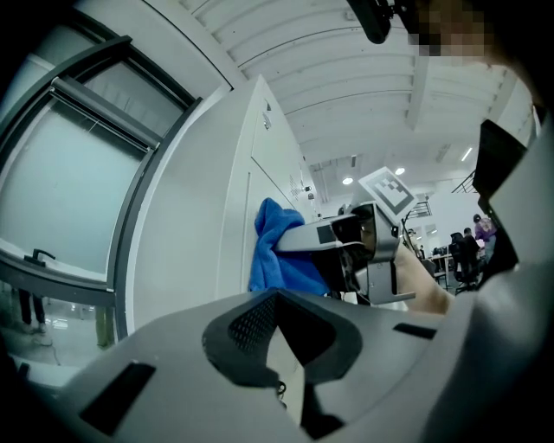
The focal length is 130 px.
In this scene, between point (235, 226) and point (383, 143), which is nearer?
point (235, 226)

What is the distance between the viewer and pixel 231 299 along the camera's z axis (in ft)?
0.276

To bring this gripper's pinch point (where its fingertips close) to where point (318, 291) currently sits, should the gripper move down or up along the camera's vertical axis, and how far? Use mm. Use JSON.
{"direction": "down", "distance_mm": 26}

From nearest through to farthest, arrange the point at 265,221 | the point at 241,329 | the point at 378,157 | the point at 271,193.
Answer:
the point at 241,329 → the point at 265,221 → the point at 271,193 → the point at 378,157

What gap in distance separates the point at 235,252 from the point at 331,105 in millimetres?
1957

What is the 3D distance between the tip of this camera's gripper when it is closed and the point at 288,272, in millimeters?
37

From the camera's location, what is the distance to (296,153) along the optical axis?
531 millimetres

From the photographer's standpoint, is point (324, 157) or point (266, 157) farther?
point (324, 157)

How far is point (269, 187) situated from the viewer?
0.752ft

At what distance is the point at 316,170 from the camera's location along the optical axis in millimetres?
4808

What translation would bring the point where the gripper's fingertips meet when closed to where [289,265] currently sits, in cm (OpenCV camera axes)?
(0.8, -0.3, 3.9)

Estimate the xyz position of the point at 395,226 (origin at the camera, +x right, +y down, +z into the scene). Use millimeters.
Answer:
(121, 4, 105)

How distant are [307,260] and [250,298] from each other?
8.9 cm

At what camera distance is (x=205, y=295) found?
98mm

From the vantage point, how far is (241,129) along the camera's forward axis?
0.172 meters

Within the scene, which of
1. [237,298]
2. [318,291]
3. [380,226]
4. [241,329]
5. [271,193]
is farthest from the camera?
[271,193]

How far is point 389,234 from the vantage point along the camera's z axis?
10.5cm

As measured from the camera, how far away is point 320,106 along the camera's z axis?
124.6 centimetres

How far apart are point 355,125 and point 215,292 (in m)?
2.137

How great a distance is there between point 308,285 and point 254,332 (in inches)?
3.41

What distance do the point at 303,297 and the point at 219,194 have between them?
0.420ft

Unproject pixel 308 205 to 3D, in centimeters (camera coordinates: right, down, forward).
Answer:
(14.3, -7.5, 55.5)

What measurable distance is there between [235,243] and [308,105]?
6.208 feet

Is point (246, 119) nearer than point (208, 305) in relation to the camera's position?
No

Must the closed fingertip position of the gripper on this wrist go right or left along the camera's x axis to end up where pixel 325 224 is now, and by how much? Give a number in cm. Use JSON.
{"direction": "right", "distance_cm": 4.6}

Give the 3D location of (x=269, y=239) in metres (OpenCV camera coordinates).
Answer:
(-0.007, 0.019, 0.150)

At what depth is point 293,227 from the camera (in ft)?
0.538
